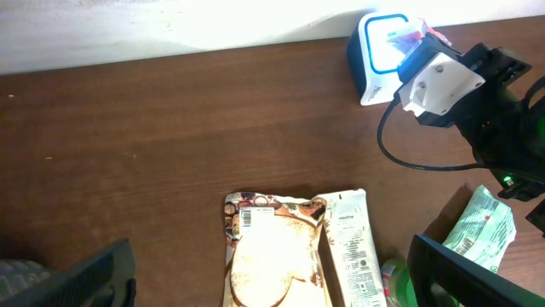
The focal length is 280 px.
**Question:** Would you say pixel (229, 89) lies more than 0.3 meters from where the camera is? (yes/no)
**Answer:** Yes

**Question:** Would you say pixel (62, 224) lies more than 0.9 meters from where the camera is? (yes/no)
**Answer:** No

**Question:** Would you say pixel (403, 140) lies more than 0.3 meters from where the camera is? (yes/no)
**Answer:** Yes

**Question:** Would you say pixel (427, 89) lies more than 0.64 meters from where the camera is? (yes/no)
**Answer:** No

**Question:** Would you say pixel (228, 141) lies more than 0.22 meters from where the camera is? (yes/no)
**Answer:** Yes

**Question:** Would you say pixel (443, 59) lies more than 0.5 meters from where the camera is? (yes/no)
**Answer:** No

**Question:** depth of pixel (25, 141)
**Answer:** 0.425 meters

